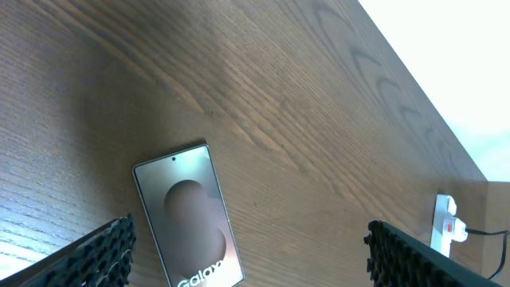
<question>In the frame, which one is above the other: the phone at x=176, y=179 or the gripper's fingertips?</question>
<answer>The phone at x=176, y=179 appears above the gripper's fingertips in the frame.</answer>
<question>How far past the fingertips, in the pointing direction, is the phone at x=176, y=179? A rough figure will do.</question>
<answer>Approx. 0.14 metres.</answer>
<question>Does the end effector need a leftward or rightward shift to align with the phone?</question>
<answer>Left, judging by the image.</answer>
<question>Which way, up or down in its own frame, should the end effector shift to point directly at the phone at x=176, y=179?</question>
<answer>It's down in the gripper's frame.</answer>
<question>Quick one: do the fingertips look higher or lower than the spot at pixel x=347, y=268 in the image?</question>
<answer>The fingertips are higher in the image.</answer>
